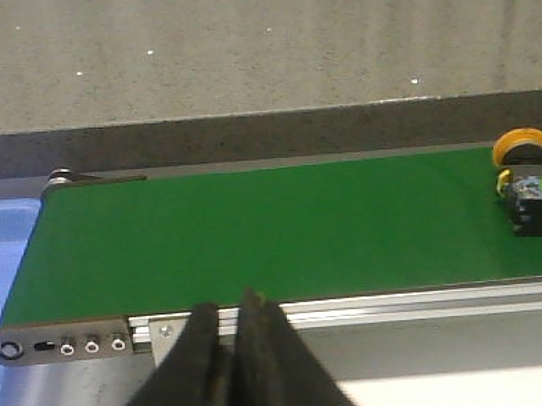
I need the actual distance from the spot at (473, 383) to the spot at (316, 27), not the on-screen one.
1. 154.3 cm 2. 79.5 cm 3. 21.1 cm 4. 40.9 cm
4

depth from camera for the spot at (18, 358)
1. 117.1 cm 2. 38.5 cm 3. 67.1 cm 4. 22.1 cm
2

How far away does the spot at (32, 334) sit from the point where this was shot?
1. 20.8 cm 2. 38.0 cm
2

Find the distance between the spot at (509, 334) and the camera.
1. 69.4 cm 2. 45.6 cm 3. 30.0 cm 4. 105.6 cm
2

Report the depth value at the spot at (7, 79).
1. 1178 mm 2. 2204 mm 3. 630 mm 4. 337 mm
3

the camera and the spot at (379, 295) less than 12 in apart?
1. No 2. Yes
1

